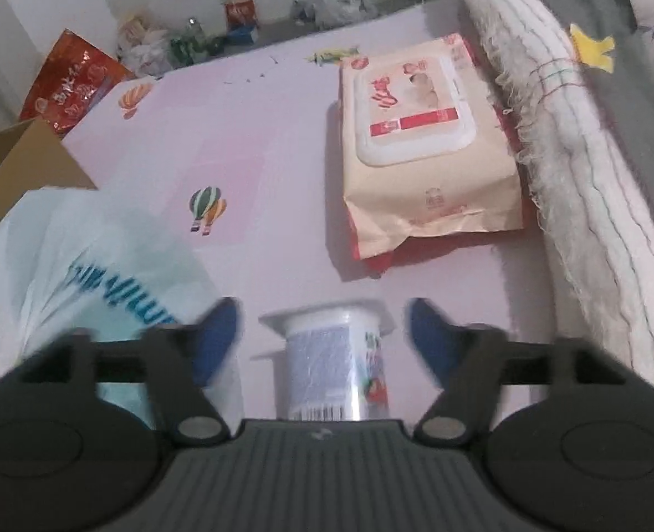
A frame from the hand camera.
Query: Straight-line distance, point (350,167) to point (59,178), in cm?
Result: Somewhere around 28.1cm.
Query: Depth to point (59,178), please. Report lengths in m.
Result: Approximately 0.328m.
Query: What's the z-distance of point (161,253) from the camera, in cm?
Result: The camera is 23.8cm from point (161,253).
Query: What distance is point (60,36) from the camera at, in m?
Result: Point (60,36) sits about 1.102m away.
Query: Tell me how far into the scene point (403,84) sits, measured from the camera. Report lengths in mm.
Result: Estimated at 271mm.
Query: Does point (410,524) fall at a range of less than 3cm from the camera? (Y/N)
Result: N
